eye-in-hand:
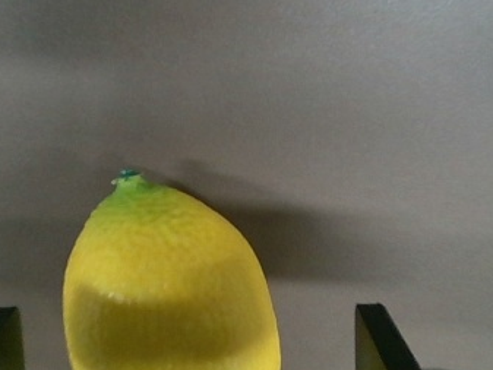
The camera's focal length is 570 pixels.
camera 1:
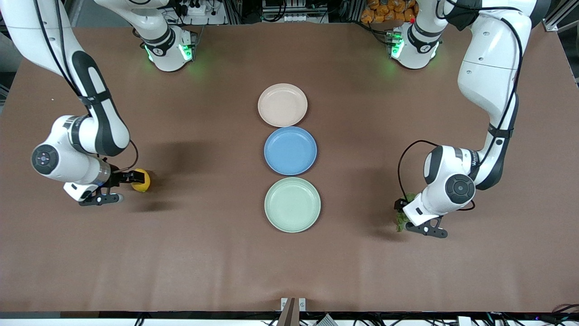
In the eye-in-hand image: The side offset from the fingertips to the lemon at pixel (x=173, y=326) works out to 4 mm left.
